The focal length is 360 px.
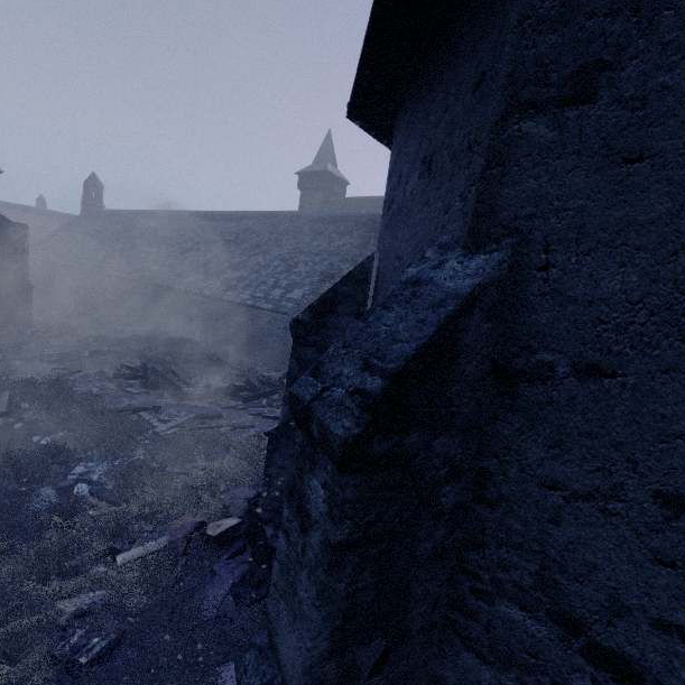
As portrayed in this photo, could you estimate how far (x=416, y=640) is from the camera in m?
2.41

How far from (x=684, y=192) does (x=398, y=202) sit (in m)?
2.99

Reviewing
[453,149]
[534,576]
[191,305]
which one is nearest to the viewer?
[534,576]

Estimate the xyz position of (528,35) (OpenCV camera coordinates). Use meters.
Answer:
(1.03, -1.71, 2.00)

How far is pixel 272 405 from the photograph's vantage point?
41.1ft

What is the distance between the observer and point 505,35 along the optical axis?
210 cm

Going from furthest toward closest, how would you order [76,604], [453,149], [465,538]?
[76,604] → [453,149] → [465,538]

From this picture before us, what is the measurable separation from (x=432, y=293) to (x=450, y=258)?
0.37 m

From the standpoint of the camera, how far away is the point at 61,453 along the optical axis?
784 centimetres

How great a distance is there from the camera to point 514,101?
206 centimetres

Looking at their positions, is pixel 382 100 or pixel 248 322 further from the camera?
pixel 248 322

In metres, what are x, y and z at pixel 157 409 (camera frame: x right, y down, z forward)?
(-5.64, 2.04, 10.88)

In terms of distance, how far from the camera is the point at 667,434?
179 cm

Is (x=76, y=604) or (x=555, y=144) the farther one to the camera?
(x=76, y=604)

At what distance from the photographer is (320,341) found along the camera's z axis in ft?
17.8

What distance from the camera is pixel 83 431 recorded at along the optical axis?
884cm

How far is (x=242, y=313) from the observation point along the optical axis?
1958cm

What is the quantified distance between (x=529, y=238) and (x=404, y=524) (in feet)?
5.88

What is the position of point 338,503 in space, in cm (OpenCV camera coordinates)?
(-2, 81, 180)

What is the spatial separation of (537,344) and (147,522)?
666 cm

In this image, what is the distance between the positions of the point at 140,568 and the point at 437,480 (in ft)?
17.1

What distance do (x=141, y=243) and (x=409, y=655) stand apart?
34321mm

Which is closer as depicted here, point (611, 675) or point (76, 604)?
point (611, 675)
